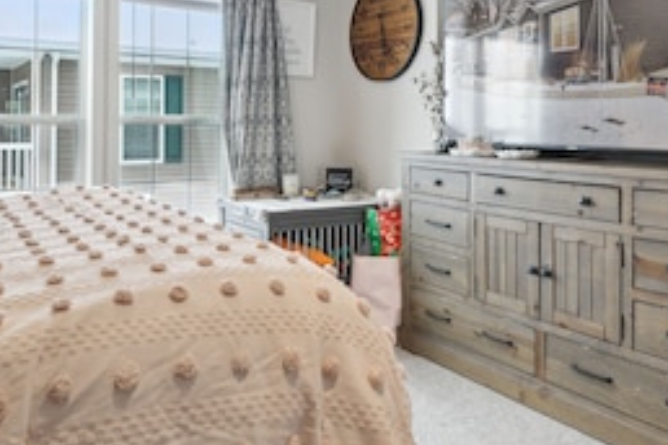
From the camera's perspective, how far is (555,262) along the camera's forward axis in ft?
9.14

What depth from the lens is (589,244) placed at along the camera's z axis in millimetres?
2647

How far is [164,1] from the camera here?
12.3 feet

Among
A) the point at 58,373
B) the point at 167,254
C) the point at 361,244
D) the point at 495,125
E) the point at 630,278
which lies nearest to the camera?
the point at 58,373

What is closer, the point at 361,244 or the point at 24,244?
the point at 24,244

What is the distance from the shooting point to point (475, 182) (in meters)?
3.12

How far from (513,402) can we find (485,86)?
5.09 feet

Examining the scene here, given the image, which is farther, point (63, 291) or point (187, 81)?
point (187, 81)

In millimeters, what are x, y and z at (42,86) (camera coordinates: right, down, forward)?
(-1741, -820, 3460)

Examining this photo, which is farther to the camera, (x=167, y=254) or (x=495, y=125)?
(x=495, y=125)

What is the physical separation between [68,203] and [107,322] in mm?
1212

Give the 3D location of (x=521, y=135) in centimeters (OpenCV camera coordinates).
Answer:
(90, -45, 309)

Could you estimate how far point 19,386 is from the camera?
0.83 meters

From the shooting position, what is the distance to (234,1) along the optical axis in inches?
152

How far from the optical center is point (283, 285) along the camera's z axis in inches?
43.8

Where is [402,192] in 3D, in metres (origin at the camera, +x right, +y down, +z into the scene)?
(0.37, -0.20, 3.61)

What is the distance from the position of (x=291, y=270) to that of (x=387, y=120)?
10.3 feet

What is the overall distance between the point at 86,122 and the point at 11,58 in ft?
1.82

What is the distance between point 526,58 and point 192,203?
2266 millimetres

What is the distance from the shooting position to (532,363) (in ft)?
9.66

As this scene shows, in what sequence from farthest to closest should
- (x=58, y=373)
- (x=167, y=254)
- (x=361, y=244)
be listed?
(x=361, y=244) → (x=167, y=254) → (x=58, y=373)

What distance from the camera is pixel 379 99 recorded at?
424cm

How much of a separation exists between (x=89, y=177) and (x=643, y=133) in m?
2.94
